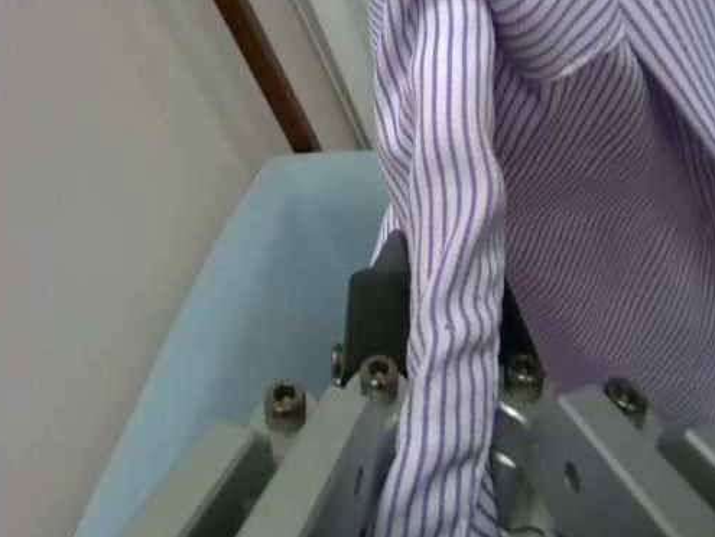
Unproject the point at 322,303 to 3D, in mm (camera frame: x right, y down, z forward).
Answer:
(-52, 40, 717)

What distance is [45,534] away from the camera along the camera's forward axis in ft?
1.586

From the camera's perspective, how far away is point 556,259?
0.167 metres

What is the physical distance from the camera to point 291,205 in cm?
71.5

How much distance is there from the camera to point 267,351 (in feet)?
2.002

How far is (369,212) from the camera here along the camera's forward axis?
2.365 feet

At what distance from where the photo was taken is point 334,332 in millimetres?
719

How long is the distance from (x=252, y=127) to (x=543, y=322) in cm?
78.9

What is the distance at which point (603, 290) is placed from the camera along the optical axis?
17.3cm

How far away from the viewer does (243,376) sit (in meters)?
0.572

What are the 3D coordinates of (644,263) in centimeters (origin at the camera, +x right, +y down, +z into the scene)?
(10.6, -0.1, 16.8)

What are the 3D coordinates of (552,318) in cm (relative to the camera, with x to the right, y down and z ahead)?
(7.4, 1.4, 17.5)

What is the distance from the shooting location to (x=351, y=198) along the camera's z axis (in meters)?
0.724
